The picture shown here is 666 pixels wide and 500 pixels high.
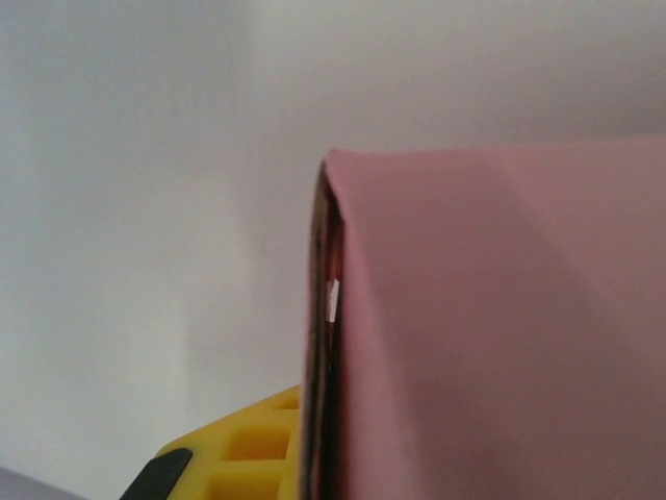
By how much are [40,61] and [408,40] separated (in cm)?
12.8

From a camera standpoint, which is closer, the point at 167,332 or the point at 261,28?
the point at 261,28

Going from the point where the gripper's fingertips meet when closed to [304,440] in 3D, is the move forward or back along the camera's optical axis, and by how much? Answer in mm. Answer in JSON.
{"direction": "back", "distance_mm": 27}

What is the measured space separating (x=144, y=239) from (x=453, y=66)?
0.476ft

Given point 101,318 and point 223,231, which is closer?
point 223,231

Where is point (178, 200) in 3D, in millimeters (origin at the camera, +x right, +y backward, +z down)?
(-62, -167, -20)

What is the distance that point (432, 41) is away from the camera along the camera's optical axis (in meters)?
0.11

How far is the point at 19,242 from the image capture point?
0.20 metres

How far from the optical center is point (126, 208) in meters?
0.17

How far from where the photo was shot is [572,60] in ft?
0.36

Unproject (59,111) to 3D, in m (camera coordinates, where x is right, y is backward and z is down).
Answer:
(-0.102, -0.153, -0.052)

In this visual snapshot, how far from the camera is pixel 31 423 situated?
0.34 m

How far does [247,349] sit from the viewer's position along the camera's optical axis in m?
0.22

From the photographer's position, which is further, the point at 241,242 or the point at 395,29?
the point at 241,242

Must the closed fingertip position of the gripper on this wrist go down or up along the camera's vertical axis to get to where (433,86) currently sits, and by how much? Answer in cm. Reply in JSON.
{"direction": "up", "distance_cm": 8.3}

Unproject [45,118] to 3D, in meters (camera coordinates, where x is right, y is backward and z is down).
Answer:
(-0.110, -0.156, -0.051)

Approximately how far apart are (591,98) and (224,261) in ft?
0.48

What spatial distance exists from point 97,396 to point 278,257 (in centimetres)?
20.7

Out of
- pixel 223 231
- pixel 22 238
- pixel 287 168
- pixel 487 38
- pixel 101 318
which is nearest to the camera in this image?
pixel 487 38

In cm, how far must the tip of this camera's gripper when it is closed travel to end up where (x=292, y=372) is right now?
13.2

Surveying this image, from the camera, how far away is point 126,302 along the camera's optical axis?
0.21m

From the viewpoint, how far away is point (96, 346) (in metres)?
0.25

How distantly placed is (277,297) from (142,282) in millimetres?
71

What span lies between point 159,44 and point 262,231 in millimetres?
75

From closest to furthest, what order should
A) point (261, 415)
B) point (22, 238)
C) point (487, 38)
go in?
point (261, 415), point (487, 38), point (22, 238)

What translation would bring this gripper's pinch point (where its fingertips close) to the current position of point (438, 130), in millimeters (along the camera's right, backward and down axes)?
(32, -35, -72)

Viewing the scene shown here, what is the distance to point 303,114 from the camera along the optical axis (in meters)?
0.13
